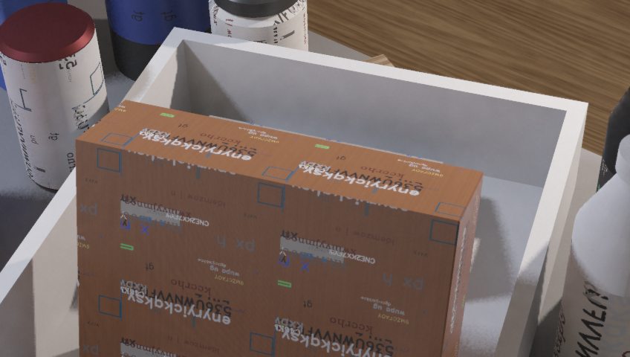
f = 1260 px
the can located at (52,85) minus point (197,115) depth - 0.12 meters.
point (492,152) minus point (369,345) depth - 0.21 meters.
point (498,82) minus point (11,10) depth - 1.33 meters.
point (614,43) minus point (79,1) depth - 1.26 meters.
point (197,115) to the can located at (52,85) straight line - 0.16 meters.
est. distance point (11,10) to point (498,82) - 1.44 meters.
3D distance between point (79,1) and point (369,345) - 0.53 meters.
